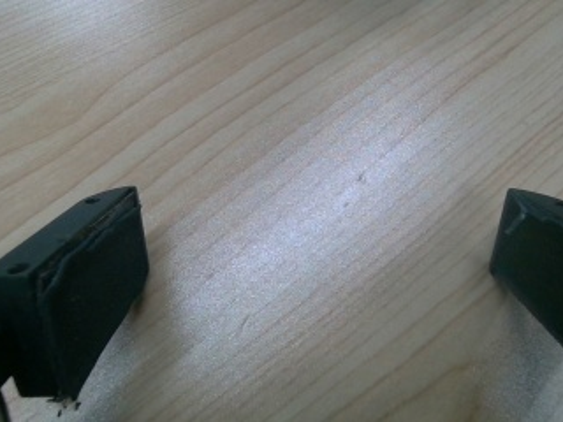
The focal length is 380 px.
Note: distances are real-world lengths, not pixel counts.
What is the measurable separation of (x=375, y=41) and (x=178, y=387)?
122 millimetres

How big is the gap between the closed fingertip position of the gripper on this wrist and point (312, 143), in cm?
2.3

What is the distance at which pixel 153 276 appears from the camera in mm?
99

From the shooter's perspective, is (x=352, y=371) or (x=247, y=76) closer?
(x=352, y=371)

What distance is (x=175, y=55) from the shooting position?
0.423ft

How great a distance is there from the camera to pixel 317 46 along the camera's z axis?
0.425ft

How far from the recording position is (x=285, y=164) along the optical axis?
11.2cm

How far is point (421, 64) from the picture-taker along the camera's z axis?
12.6cm

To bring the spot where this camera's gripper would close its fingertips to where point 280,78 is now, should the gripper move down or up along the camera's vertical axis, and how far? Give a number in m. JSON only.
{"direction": "up", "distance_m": 0.045}

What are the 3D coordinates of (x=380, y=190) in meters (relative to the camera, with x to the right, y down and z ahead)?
(0.028, -0.006, 0.108)

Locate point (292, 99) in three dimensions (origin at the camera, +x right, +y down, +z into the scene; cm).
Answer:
(0.4, -3.5, 12.1)

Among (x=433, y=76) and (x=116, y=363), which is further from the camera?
(x=433, y=76)

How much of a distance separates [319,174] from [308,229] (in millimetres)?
17

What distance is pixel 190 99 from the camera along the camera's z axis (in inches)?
4.78

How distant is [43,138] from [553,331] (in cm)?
14.0

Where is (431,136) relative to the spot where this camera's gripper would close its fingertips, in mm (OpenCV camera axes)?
(32, -25, 4)

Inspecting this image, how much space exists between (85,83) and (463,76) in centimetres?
12.3

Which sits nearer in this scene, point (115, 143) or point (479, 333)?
point (479, 333)

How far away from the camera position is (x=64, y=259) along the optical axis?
0.063 metres

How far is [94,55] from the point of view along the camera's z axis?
129mm

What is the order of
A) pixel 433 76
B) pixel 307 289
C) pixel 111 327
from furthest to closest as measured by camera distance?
1. pixel 433 76
2. pixel 307 289
3. pixel 111 327

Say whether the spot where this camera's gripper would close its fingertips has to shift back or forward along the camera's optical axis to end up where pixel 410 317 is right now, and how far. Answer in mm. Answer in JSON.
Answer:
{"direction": "back", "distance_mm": 17}

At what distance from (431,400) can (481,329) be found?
0.070ft

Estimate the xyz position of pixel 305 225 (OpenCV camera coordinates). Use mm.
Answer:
(7, 4, 104)

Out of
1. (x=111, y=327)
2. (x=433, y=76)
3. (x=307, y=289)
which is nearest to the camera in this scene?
(x=111, y=327)

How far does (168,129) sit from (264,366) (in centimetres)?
7.4

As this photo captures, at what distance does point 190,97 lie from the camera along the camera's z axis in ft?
0.399
